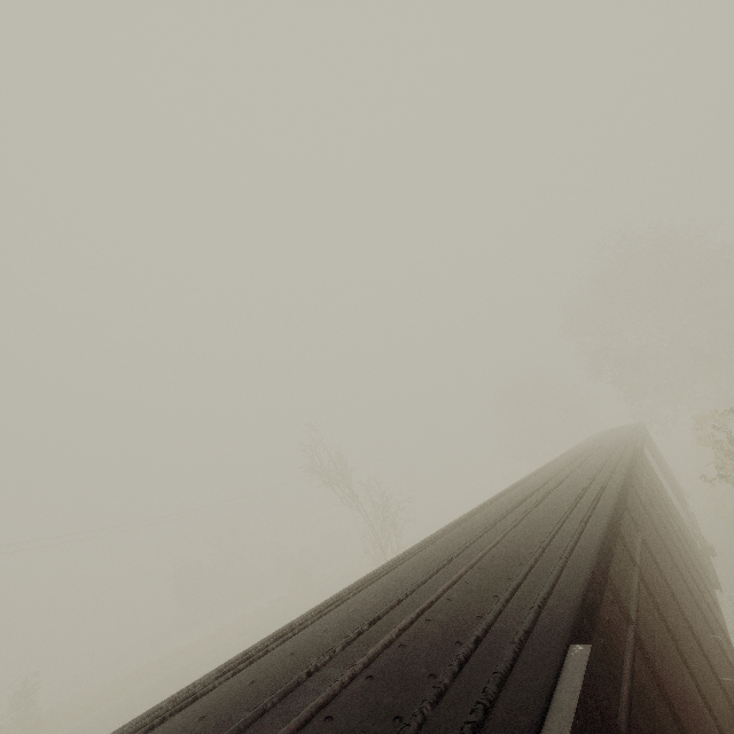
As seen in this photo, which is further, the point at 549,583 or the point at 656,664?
the point at 656,664

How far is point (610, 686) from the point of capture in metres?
2.31

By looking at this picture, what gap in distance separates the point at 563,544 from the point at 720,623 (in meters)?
6.97

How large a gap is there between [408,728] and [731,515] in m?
23.3

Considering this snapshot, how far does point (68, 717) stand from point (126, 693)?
3105 millimetres

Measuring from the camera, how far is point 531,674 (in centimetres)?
185

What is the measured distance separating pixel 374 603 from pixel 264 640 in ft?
4.68

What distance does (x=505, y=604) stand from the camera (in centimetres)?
257

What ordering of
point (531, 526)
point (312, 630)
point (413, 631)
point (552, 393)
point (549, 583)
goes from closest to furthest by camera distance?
point (413, 631) → point (549, 583) → point (312, 630) → point (531, 526) → point (552, 393)

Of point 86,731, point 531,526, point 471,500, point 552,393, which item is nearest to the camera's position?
point 531,526

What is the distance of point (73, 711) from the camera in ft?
76.0

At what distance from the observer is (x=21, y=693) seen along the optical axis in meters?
21.9

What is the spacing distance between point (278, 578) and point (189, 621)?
1283 cm

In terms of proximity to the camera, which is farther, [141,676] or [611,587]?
[141,676]

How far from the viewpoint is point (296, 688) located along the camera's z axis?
2.11m

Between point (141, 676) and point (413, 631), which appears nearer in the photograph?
point (413, 631)

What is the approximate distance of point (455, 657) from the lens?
2.05m

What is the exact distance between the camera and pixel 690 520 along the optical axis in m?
13.3

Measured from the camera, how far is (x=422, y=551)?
15.6ft

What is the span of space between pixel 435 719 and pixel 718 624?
8634mm
